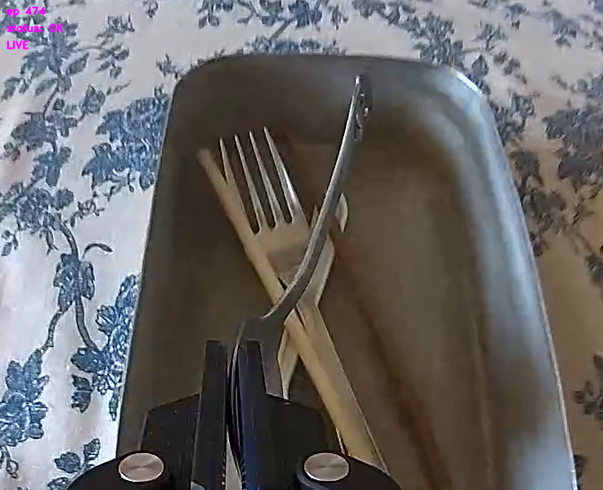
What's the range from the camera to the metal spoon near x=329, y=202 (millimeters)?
~226 mm
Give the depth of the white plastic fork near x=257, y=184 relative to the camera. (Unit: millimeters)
~216 mm
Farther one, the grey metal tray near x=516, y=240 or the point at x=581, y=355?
the point at x=581, y=355
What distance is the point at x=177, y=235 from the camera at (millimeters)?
~198 mm
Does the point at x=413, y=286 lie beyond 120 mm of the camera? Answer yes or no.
yes
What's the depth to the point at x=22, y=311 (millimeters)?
~200 mm
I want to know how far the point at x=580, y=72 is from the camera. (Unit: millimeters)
~306 mm
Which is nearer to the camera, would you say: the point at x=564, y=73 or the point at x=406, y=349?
the point at x=406, y=349
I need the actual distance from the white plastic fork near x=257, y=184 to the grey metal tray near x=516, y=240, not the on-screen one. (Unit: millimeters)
~101 mm
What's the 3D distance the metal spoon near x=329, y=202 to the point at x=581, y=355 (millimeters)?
~124 mm
